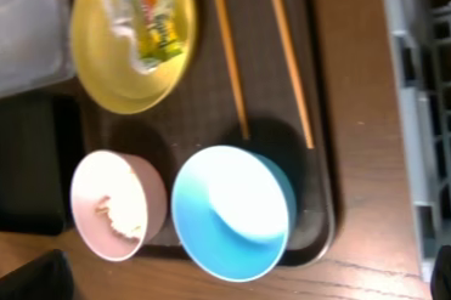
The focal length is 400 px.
Prompt: What left-right shift would put the TCP in line with the pale yellow plate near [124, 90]? (Unit: millimetres) A rough figure will do.
Response: 141 mm to the left

Prompt: In the robot's wrist image, does the tool tip move up or down to aim at the thin wooden chopstick near [225, 16]?
Response: up

Prompt: Does the thin wooden chopstick near [225, 16] lie on the left-hand or right-hand side of the gripper?
Response: left

Prompt: Find the distance between the thin wooden chopstick near [225, 16] and the camera. (Unit: millimetres) A rough figure will do.
Response: around 380 mm

